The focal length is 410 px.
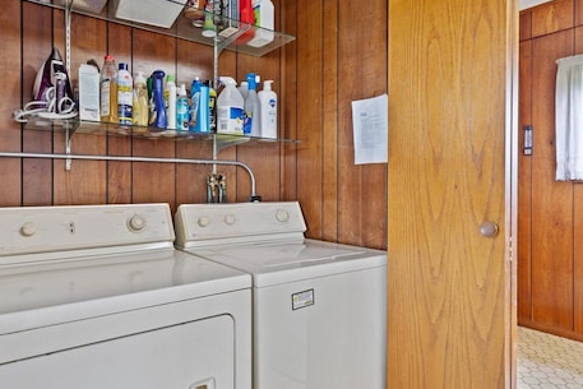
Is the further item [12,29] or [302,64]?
[302,64]

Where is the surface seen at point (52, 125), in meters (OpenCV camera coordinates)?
(-0.87, -0.25, 1.40)

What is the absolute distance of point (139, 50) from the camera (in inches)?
65.3

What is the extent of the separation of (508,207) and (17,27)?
1.75m

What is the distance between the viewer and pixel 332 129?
1855 mm

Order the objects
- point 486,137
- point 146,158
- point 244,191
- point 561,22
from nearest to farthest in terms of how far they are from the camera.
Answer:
point 486,137 < point 146,158 < point 244,191 < point 561,22

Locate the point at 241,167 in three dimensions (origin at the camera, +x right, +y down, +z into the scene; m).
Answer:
(-0.25, -0.13, 1.99)

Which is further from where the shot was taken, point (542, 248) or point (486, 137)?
point (542, 248)

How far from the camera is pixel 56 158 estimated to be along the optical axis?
146 cm

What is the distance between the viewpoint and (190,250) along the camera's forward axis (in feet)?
5.09

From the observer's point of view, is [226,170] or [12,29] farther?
[226,170]

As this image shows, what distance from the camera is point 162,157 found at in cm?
174

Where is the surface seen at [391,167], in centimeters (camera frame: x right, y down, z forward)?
(37, -10, 155)

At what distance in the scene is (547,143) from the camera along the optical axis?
337 centimetres

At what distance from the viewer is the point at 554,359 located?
294 cm

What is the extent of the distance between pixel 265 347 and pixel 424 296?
0.61m

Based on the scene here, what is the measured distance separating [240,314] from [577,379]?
254 centimetres

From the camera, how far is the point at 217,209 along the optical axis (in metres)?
1.71

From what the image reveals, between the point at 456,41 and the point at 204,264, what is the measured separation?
1078 millimetres

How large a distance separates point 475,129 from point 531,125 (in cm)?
257

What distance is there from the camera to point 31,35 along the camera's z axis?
1.41m

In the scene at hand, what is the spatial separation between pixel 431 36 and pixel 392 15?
0.20m

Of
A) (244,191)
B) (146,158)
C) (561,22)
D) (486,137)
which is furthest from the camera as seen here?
(561,22)
